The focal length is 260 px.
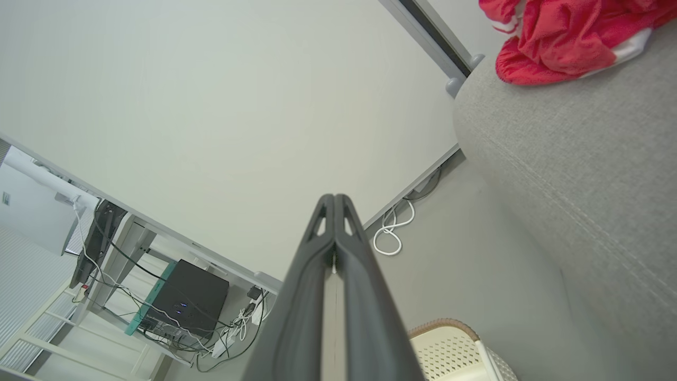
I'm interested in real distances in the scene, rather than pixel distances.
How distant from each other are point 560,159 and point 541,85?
0.311 ft

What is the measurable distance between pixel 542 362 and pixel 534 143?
39.4 cm

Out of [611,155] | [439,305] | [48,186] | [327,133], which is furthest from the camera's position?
[48,186]

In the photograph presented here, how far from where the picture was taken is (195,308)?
1872 mm

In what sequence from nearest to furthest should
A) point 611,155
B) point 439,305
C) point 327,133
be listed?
point 611,155 < point 439,305 < point 327,133

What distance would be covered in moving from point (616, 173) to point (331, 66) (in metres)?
0.60

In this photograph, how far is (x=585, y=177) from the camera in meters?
0.19

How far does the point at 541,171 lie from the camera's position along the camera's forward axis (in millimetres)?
225

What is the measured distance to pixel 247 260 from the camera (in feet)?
3.30

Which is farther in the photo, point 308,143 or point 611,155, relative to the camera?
point 308,143

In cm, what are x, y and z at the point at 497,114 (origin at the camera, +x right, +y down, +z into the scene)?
(19.3, -8.9, 30.3)

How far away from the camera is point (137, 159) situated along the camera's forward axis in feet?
2.53

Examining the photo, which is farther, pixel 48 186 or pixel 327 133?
pixel 48 186

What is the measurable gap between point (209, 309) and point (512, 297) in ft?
6.83

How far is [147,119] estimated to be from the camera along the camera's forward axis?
2.327 ft

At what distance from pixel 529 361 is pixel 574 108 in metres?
0.43

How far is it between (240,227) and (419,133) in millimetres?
671

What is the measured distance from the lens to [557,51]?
0.20 metres

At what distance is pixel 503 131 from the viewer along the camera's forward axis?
285 mm

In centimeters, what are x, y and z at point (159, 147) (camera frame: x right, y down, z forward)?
(-51.8, -12.3, 75.3)

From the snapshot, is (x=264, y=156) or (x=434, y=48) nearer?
(x=434, y=48)

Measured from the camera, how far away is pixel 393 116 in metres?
0.72

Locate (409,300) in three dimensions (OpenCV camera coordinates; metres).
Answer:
(0.196, 0.294, 0.683)
